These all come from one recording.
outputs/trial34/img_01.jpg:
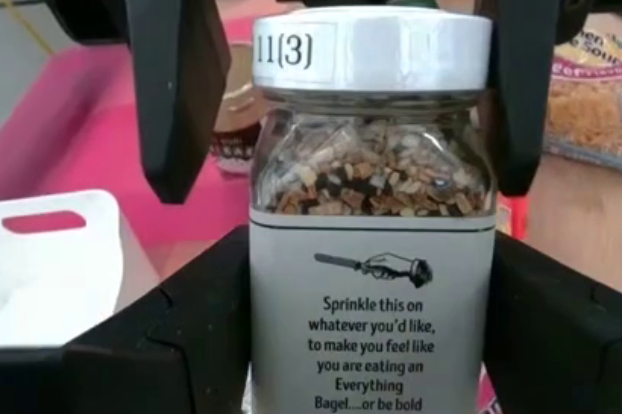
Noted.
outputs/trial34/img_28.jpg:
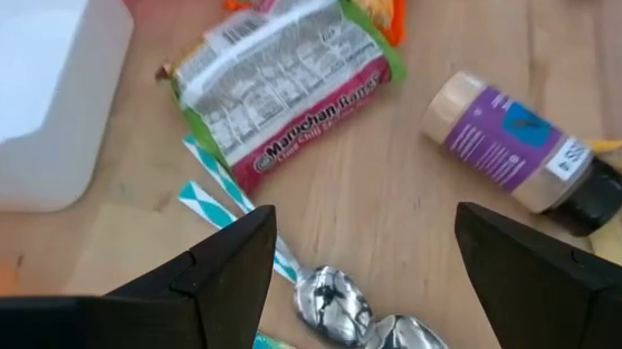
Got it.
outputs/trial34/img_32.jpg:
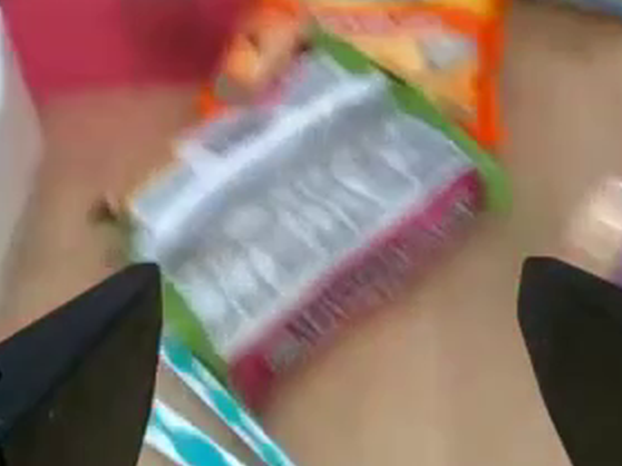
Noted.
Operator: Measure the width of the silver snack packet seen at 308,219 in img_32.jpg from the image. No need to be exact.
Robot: 12 centimetres
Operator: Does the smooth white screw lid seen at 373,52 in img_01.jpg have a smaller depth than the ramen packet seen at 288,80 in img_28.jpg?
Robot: yes
